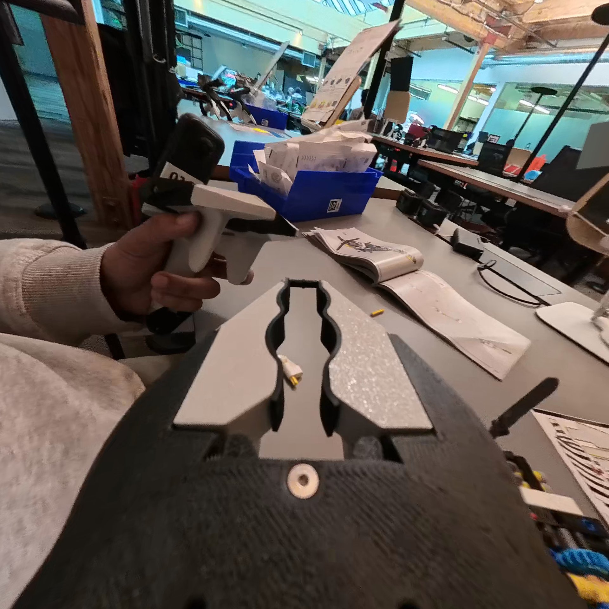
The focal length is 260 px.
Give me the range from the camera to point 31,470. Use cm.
Around 11.8 centimeters.
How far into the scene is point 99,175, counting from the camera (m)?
That's 1.489 meters.
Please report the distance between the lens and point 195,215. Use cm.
It's 18.5 centimeters away.
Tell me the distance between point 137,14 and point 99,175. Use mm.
~1276 millimeters
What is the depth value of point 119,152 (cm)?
Depth: 148.4 centimeters.
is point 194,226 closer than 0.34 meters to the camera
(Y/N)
Y
